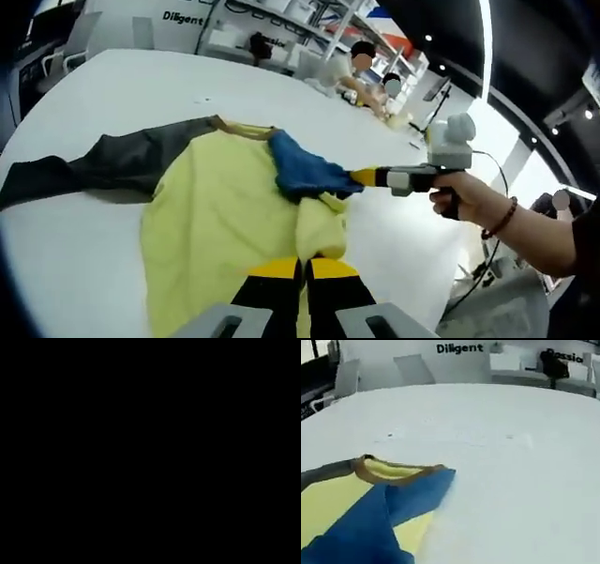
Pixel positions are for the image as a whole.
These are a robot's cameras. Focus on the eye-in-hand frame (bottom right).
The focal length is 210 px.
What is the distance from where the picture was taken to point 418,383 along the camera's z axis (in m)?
1.83

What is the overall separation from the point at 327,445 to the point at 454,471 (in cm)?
30.0

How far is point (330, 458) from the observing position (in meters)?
0.35

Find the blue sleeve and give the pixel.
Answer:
(363, 547)

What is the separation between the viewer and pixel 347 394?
72.07 inches

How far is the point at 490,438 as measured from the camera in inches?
15.19

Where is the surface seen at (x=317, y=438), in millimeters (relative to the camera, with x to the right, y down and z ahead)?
(-327, -47, 465)

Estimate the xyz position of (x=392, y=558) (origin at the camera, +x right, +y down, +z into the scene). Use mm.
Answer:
(-39, 73, 131)

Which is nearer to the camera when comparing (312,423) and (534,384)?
(312,423)

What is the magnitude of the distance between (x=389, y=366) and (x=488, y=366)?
124.4cm

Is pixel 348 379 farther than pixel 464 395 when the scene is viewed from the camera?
Yes

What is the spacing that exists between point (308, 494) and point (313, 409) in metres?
2.12

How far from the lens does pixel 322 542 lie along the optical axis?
0.14 metres

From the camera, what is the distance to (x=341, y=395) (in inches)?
73.53

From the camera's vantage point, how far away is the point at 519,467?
0.29 metres

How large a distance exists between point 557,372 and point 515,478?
6.232 feet

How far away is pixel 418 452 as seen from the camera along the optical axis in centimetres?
34.7

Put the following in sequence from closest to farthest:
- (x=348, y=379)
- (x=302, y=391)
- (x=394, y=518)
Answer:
(x=394, y=518), (x=348, y=379), (x=302, y=391)
